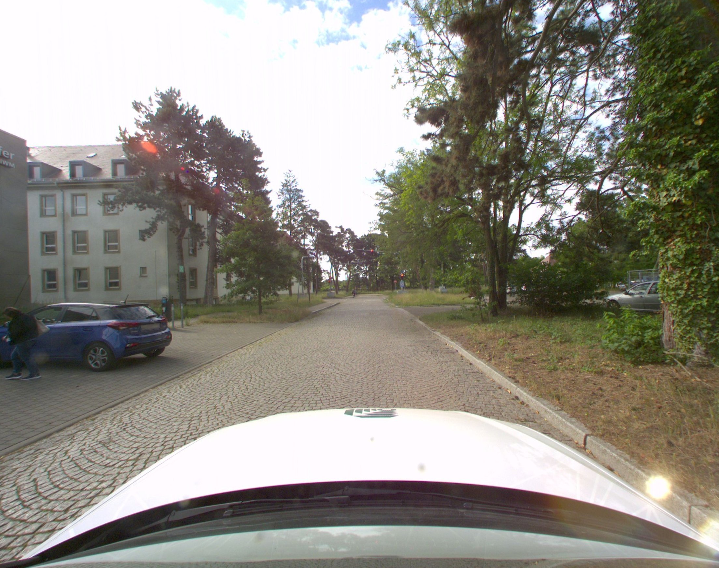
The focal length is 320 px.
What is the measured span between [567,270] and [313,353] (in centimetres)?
1095

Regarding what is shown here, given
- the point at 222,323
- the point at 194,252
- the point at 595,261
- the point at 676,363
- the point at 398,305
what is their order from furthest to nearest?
the point at 194,252, the point at 398,305, the point at 222,323, the point at 595,261, the point at 676,363

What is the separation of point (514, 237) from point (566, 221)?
11.7ft

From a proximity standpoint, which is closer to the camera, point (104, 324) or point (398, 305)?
point (104, 324)

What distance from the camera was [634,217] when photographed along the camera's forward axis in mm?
4516

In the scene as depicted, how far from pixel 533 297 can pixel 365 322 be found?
23.1 feet

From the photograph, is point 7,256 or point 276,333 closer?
point 276,333

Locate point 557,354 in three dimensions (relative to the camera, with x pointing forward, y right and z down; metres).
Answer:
(5.40, 3.43, 1.20)

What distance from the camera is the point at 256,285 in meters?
18.2

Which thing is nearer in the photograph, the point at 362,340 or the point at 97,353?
the point at 97,353

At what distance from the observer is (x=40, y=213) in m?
30.4

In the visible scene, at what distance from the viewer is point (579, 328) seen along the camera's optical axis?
691 centimetres

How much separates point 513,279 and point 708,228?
412 inches

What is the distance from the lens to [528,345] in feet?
20.7

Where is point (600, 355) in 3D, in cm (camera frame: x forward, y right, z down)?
(487, 377, 110)

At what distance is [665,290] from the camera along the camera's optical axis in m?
4.21

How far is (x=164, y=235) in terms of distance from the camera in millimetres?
29938

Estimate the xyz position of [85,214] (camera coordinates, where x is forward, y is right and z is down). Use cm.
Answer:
(3020, -2557, -638)

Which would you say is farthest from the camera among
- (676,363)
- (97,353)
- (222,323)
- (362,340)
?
(222,323)

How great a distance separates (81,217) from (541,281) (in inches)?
1499

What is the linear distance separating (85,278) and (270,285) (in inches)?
1019

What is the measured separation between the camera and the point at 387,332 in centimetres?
1094

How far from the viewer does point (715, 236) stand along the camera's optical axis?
12.9 feet
